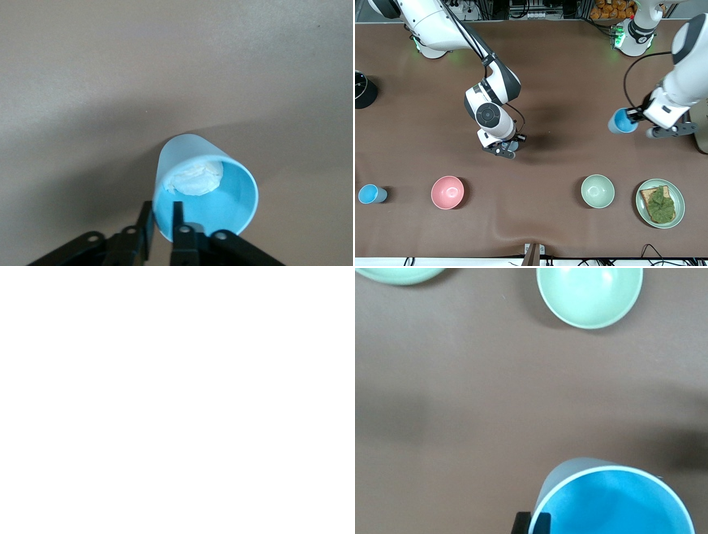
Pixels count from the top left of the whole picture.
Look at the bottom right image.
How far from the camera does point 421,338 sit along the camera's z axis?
46.9cm

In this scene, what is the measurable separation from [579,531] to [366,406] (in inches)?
15.74

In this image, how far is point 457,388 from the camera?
1.579 ft

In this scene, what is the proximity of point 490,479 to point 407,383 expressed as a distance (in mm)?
193

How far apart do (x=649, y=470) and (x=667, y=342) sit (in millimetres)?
209

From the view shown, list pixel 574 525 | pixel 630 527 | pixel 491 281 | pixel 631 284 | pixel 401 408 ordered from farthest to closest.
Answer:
pixel 401 408, pixel 491 281, pixel 631 284, pixel 574 525, pixel 630 527

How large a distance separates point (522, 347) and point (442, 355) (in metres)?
0.12

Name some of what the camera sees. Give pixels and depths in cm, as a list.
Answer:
- green bowl (590, 273): 44.3 cm

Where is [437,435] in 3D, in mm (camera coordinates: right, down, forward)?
(-145, 53, 493)

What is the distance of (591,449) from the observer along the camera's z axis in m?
0.50

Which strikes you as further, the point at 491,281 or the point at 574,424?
the point at 574,424

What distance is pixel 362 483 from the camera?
0.51 metres

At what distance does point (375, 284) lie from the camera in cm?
45.6

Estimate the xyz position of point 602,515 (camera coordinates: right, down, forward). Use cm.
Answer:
(4.9, 7.8, 20.8)

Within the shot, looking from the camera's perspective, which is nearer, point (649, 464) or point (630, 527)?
point (630, 527)

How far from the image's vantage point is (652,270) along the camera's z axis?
45.4cm

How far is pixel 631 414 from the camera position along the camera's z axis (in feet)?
1.61

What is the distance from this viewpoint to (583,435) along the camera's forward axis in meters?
0.50
